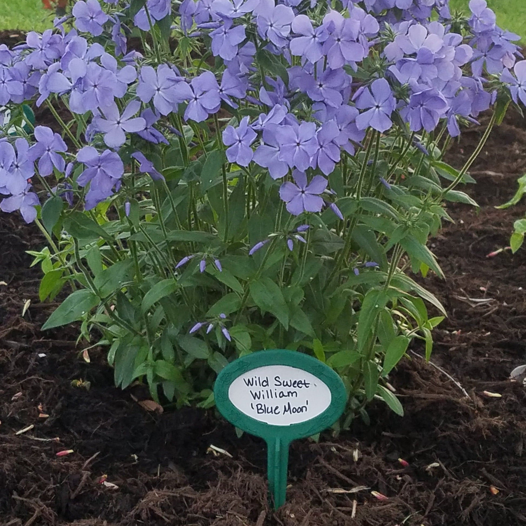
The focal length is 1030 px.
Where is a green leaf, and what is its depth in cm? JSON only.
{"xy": [370, 314], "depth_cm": 64.6}
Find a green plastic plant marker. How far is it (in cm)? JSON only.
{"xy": [280, 403], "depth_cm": 59.1}
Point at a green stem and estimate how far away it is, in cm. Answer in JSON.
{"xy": [97, 293], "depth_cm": 67.0}
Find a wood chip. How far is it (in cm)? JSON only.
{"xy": [346, 490], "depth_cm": 67.1}
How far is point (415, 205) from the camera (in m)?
0.66
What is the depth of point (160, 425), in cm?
71.9
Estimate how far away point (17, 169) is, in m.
0.56
